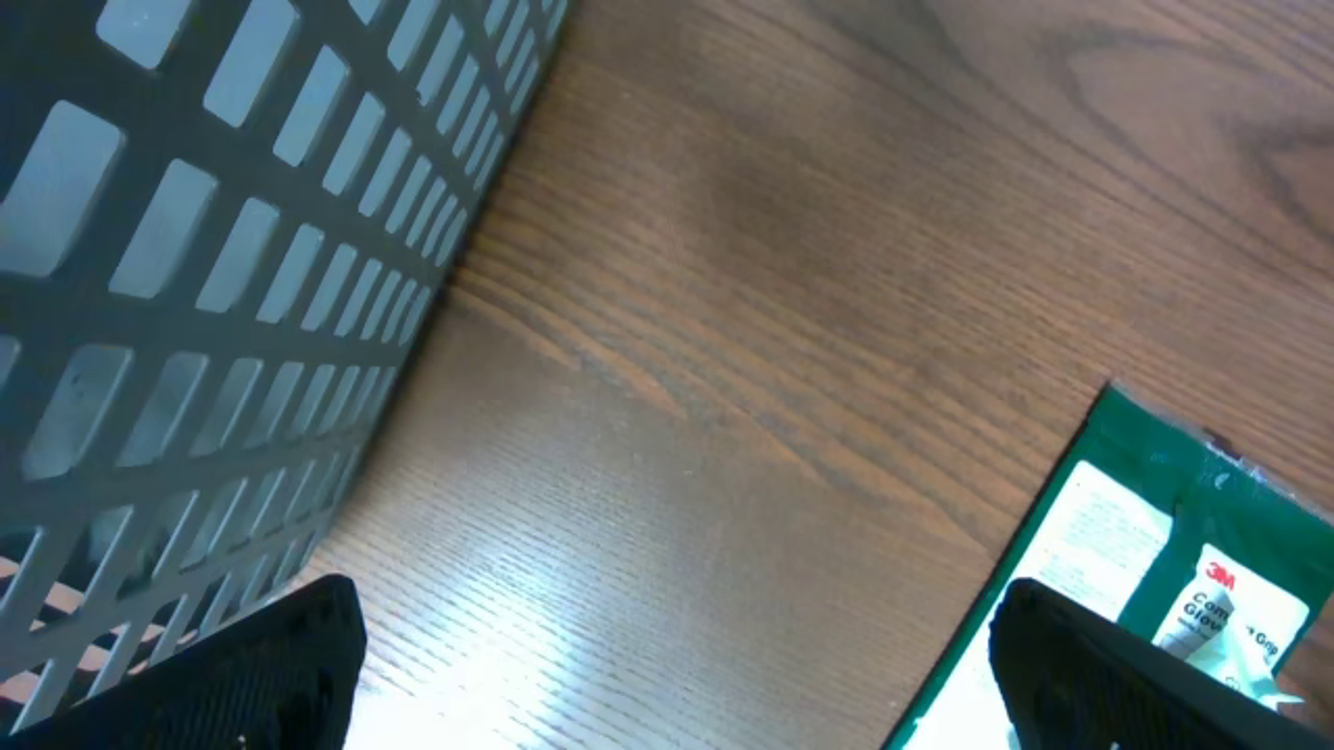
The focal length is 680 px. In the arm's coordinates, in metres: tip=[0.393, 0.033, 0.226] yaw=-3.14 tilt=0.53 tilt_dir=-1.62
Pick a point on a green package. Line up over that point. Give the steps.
Green package: pixel (1164, 534)
Spot straight below the gripper: (652, 482)
Gap right in the image ≈ 0.246 m
Gap up in the image ≈ -0.021 m
Image right, in the arm's axes = (cos(yaw), sin(yaw)) = (cos(-3.14), sin(-3.14)) = (-1.000, -0.002)
Image up, in the arm's axes = (-sin(yaw), cos(yaw)) = (0.002, -1.000)
Move = gap right * image right + gap up * image up = 0.246 * (-1.000, -0.002) + (-0.021) * (0.002, -1.000) = (-0.246, 0.021) m
New position = tip + move = (0.393, 0.033) + (-0.246, 0.021) = (0.147, 0.054) m
Distance to move = sqrt((-0.246)^2 + 0.021^2) = 0.247 m
Lined up before moving (within 0.02 m)? 0.247 >= 0.02, so no
